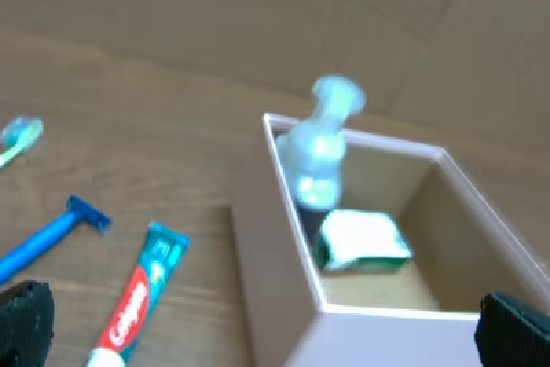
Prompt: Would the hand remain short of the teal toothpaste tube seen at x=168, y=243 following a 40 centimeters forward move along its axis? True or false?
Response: false

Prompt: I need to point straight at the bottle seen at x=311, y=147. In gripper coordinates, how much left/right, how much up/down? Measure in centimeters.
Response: right: 3.3 centimeters, then down: 6.1 centimeters

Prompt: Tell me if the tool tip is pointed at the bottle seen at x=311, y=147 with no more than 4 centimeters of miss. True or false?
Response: false

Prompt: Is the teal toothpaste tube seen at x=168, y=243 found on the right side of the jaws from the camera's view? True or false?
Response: false

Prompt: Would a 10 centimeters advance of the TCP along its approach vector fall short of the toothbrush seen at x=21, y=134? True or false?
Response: true

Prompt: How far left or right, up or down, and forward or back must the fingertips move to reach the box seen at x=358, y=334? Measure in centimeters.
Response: right: 5.2 centimeters, then down: 12.5 centimeters, then forward: 10.3 centimeters

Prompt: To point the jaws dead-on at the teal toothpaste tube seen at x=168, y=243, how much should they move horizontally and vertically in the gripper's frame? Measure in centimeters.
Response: left: 7.5 centimeters, then down: 14.9 centimeters

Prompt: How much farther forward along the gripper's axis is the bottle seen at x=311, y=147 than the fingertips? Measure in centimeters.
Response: 20.4 centimeters

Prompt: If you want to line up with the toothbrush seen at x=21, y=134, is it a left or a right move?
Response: left

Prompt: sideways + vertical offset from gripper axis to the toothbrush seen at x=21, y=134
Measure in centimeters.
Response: left: 21.3 centimeters, then down: 8.7 centimeters

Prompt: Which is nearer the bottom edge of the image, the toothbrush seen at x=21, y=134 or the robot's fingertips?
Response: the robot's fingertips

